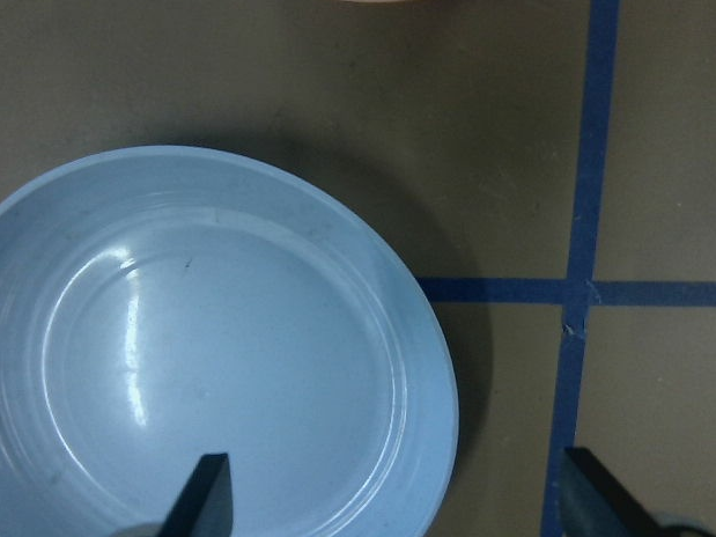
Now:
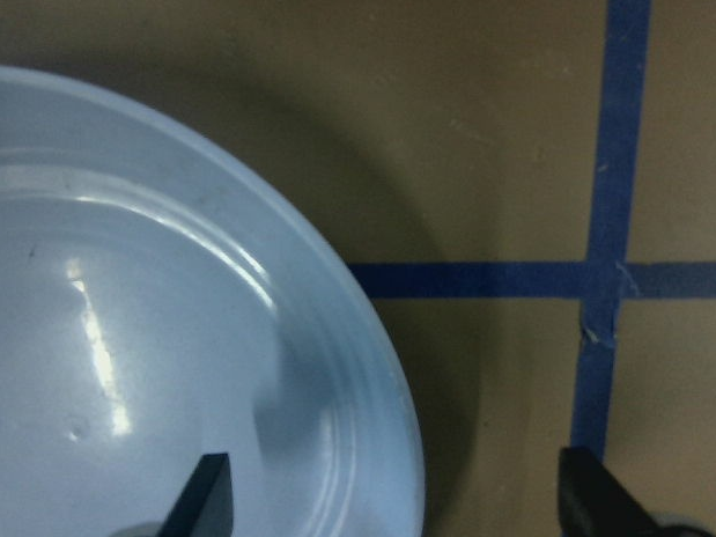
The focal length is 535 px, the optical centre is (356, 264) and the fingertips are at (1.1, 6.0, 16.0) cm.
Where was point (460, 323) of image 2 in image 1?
[480, 319]
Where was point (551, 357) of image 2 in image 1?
[541, 344]
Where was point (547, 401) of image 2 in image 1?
[539, 375]
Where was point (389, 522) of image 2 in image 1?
[430, 456]
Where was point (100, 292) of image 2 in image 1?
[232, 293]
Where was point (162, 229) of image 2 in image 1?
[280, 251]
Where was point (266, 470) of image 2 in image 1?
[340, 421]
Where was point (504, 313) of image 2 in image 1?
[510, 313]
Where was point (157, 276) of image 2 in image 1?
[274, 282]
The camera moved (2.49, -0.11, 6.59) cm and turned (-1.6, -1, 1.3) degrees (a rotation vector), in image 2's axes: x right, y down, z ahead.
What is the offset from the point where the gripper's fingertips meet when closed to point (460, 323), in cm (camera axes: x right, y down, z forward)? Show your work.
In image 1: (480, 319)
Lens distortion: small
Without the rotation = (480, 319) rotated by (1.6, 1, -1.3) degrees = (491, 301)
Disparity in x = 491 - 460 = 31 px
Pixels from centre = 491 - 356 = 135 px
Depth = (focal length · move right - pixels from centre · move ahead) / disparity = (535 · 2.49 - 135 · 6.59) / 31 = (1332.15 - 889.65) / 31 = 442.5 / 31 = 14.3 cm
Right of the camera = (x - centre x) · depth / focal length = (460 - 356) · 14.3 / 535 = 2.8 cm
Down from the camera = (y - centre y) · depth / focal length = (323 - 264) · 14.3 / 535 = 1.6 cm
Offset = (right, down, depth) - fingertips = (2.8, 1.6, 14.3) - (1.1, 6.0, 16.0) = (1.7, -4.4, -1.7) cm
Is that point where the fingertips would close? no
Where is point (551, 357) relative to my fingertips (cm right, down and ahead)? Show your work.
In image 1: (541, 344)
Lens distortion: small
Without the rotation = (541, 344) rotated by (1.6, 1, -1.3) degrees = (552, 325)
Disparity in y = 325 - 357 = -32 px
Pixels from centre = 325 - 264 = 61 px
Depth = (focal length · move down - pixels from centre · move ahead) / disparity = (535 · (-0.11) - 61 · 6.59) / (-32) = (-58.85 - 401.99) / (-32) = -460.84 / (-32) = 14.4 cm
Right of the camera = (x - centre x) · depth / focal length = (551 - 356) · 14.4 / 535 = 5.2 cm
Down from the camera = (y - centre y) · depth / focal length = (357 - 264) · 14.4 / 535 = 2.5 cm
Offset = (right, down, depth) - fingertips = (5.2, 2.5, 14.4) - (1.1, 6.0, 16.0) = (4.1, -3.5, -1.6) cm
Is that point where the fingertips would close? no
